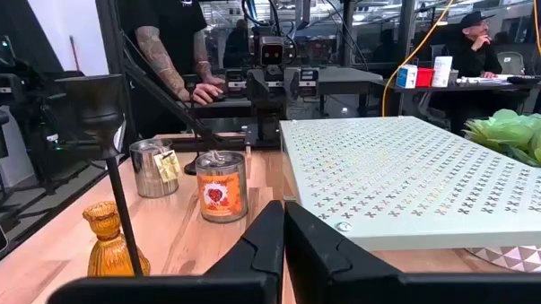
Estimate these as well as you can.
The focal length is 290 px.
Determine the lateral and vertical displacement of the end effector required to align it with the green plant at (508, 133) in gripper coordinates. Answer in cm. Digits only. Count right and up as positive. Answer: [26.4, -2.4]
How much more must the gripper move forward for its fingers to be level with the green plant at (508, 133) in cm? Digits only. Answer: 21.4
